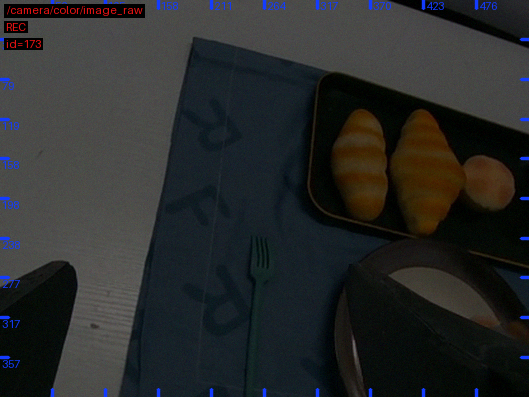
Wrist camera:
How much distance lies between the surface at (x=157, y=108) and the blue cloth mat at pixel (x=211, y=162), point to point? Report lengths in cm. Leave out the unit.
8
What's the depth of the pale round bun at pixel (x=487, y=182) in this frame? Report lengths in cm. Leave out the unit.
56
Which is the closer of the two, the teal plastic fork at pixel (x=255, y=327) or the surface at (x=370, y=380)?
surface at (x=370, y=380)
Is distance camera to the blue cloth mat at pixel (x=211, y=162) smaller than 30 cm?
No.
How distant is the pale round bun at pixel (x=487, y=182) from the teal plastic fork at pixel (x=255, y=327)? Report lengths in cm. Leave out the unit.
31
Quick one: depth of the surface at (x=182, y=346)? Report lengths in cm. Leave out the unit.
42
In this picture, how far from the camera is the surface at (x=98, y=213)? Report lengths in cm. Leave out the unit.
44
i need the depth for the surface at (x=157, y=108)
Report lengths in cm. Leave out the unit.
51
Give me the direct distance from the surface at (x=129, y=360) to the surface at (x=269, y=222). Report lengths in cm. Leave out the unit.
18
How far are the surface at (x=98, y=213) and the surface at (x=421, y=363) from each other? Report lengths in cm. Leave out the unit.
39
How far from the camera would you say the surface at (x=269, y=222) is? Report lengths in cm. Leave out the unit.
49
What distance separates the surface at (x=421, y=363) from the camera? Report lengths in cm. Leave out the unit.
9
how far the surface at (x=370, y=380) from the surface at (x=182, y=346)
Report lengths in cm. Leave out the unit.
32
